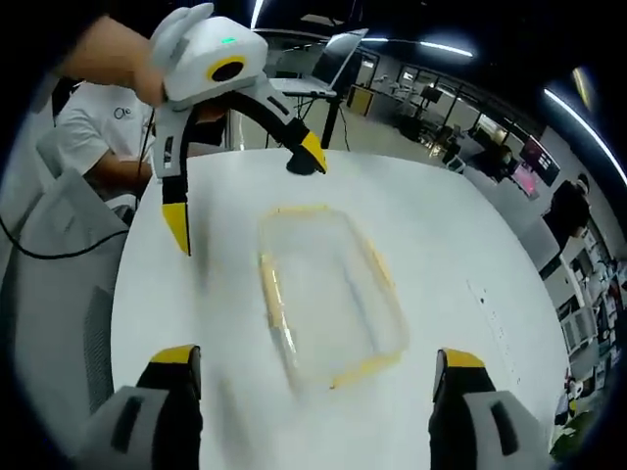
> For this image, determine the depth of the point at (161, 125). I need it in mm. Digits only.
110
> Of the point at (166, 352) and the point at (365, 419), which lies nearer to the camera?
point at (166, 352)
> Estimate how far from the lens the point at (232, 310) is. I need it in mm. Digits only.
212
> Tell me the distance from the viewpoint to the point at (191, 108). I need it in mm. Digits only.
117
